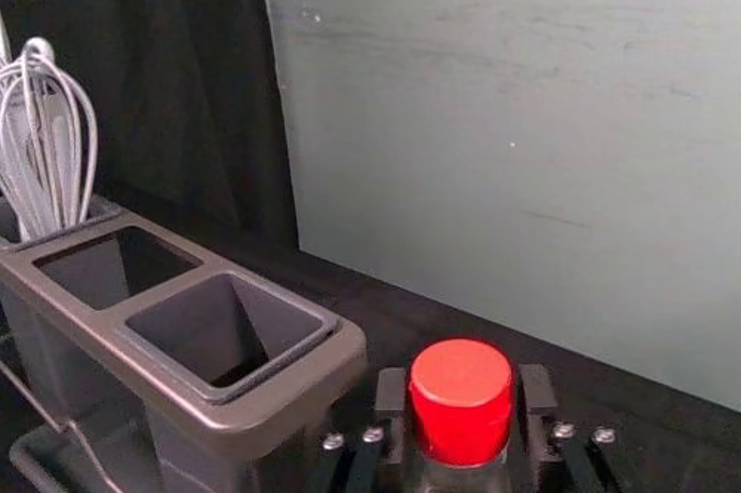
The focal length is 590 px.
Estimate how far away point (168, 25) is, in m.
0.86
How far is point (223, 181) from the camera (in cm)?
96.6
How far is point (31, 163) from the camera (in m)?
0.27
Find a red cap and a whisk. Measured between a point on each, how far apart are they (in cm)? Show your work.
Red cap: pixel (461, 379), depth ≈ 15.0 cm
Whisk: pixel (36, 113), depth ≈ 26.1 cm
Gap across the image ≈ 20.1 cm
Depth gap = 26.1 − 15.0 = 11.1 cm
Total distance = √(gap across the image² + depth gap²) = √(20.1² + 11.1²) = 23.0 cm
